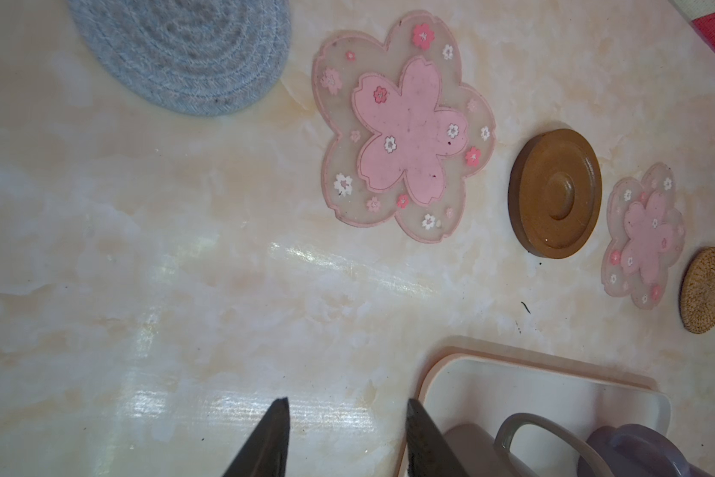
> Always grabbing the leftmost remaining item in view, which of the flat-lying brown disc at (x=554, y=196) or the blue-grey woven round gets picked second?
The flat-lying brown disc.
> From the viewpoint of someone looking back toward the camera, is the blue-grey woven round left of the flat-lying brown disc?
No.
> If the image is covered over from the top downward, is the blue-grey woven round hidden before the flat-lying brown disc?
Yes.
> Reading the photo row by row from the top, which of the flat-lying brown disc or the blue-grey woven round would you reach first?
The blue-grey woven round.
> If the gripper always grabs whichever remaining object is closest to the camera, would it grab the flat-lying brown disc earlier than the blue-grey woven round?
No.
